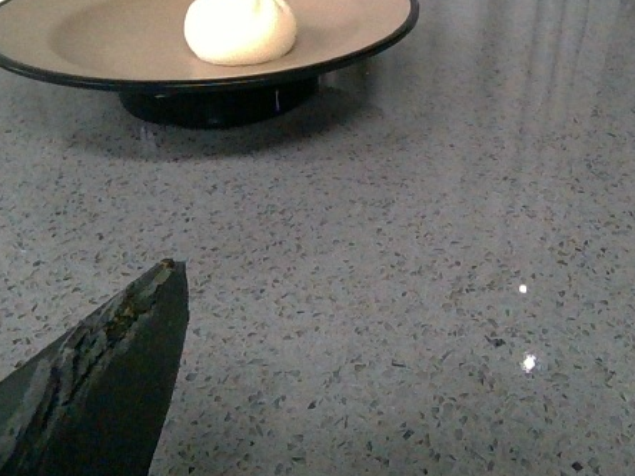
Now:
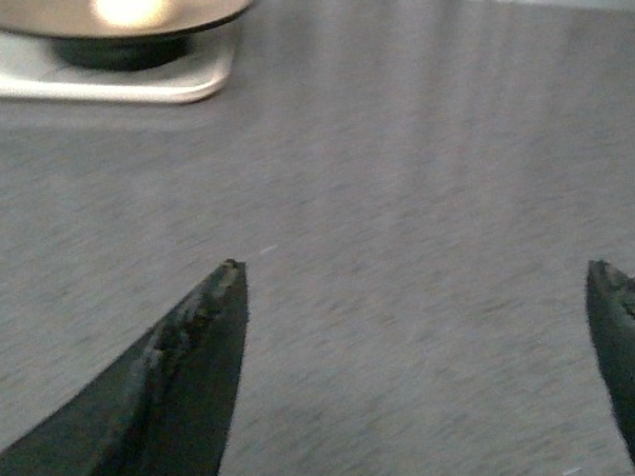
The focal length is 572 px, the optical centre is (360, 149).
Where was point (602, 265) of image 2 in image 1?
on the gripper
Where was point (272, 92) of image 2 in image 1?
hidden
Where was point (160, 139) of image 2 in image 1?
hidden
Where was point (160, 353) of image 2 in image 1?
on the gripper
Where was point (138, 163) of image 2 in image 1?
hidden
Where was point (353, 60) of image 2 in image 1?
out of view
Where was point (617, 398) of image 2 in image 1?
on the gripper
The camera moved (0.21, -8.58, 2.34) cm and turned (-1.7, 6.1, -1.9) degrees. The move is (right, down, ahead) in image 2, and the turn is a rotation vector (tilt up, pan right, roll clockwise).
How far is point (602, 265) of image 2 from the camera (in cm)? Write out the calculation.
Same point in image 1: it moves with the camera, so can't triangulate
Estimated depth ≈ 9.6 cm
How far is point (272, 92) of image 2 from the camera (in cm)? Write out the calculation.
Same point in image 1: hidden, so can't triangulate
Estimated depth ≈ 45.1 cm
